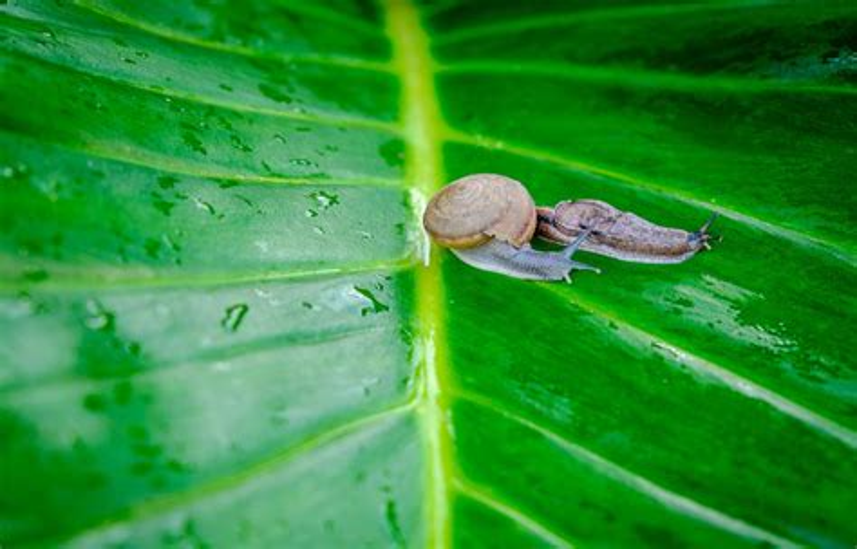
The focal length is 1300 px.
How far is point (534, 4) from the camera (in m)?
0.359
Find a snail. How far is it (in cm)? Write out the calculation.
Pixel: (619, 233)
Opposite edges: (539, 219), (709, 248)
Apparent size = √((709 - 539)² + (248 - 219)²) = 172 px
Real size ≈ 3.9 cm
Distance = focal length · real size / apparent size = 1300 · 3.9 / 172 = 29.5 cm
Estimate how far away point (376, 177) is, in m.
0.303
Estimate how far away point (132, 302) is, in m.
0.250
